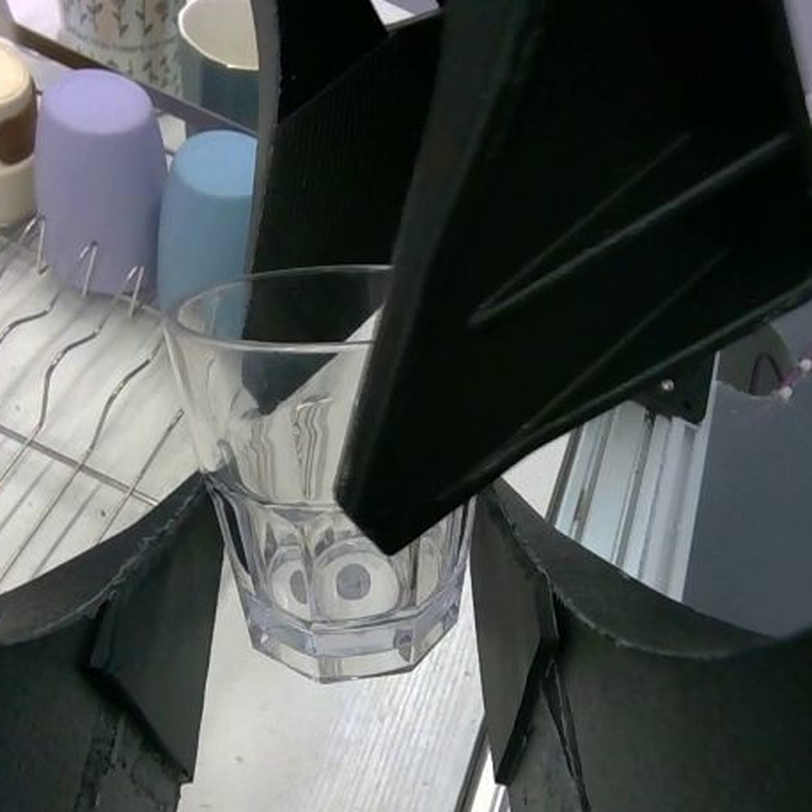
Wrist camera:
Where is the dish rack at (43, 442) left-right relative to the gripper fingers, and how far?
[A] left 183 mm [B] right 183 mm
A
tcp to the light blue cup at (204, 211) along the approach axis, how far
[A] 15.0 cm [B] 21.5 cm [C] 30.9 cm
B
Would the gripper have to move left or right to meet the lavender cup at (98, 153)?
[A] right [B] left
B
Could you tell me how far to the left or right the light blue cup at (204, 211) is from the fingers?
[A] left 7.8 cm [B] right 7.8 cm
A
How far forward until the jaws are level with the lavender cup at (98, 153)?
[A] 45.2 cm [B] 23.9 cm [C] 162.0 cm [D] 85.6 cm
B
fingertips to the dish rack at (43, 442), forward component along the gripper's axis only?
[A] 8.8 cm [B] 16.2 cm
B
